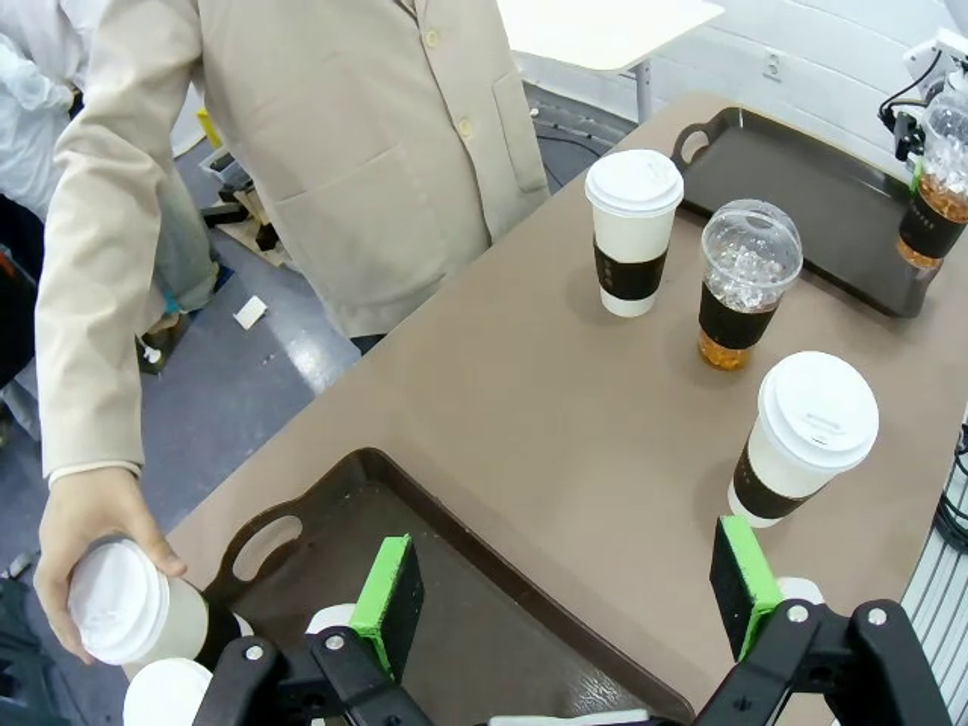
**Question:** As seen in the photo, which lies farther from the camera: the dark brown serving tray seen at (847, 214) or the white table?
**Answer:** The white table is the farther one.

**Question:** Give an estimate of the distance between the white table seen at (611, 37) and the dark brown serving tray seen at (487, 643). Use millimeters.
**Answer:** Close to 1162 millimetres.

